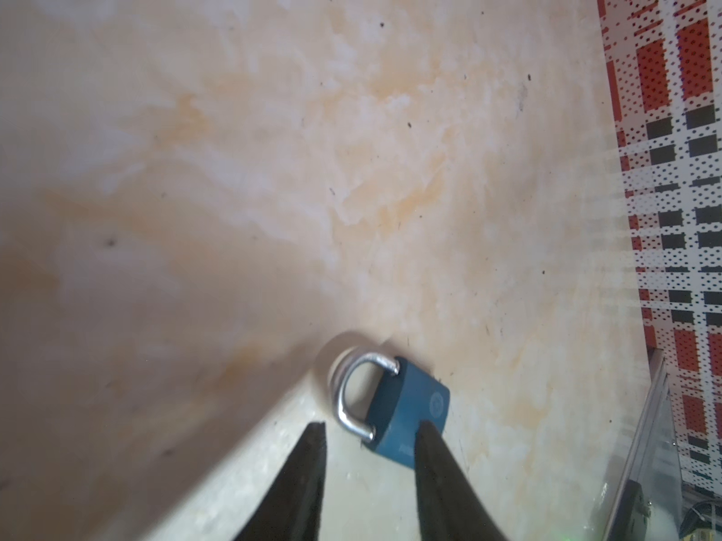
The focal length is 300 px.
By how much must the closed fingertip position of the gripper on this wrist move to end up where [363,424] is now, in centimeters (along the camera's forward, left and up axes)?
(2.8, 0.1, -0.8)

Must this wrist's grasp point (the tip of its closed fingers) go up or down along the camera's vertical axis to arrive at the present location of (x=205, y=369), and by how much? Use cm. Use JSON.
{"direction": "up", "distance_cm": 2.1}

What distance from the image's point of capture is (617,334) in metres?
0.33

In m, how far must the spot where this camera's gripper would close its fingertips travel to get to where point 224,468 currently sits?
0.05

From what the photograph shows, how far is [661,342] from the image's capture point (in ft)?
1.49

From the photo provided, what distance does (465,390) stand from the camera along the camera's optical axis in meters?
0.17

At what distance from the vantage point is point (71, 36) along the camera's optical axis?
0.262 ft

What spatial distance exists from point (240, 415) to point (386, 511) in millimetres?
85

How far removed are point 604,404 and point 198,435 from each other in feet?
1.24

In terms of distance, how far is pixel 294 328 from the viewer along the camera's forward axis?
0.376 ft

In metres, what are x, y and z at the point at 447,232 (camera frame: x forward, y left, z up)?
(0.164, -0.047, 0.019)

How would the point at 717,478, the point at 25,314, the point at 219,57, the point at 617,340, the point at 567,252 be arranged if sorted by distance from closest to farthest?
1. the point at 25,314
2. the point at 219,57
3. the point at 567,252
4. the point at 617,340
5. the point at 717,478

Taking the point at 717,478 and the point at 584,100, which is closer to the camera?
the point at 584,100

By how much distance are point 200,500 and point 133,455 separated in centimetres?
2.5

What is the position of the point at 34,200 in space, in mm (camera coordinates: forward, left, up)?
(76, 79, 16)

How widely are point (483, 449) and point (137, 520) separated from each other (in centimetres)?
17.2

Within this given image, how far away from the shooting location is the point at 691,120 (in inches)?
13.08

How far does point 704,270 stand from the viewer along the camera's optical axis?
38.0 centimetres

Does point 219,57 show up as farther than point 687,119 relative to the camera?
No

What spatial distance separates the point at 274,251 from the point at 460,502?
87 mm

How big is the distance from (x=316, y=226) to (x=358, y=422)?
0.07 m

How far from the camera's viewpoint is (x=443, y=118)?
16.3 centimetres

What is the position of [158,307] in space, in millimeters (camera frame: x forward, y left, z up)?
(91, 59, -10)

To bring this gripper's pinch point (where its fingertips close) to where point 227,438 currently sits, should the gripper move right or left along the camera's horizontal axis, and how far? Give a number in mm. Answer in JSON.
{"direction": "left", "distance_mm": 46}

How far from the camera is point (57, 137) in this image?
79 mm

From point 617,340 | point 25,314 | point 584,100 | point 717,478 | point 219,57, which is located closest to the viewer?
point 25,314

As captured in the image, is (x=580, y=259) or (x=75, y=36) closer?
(x=75, y=36)
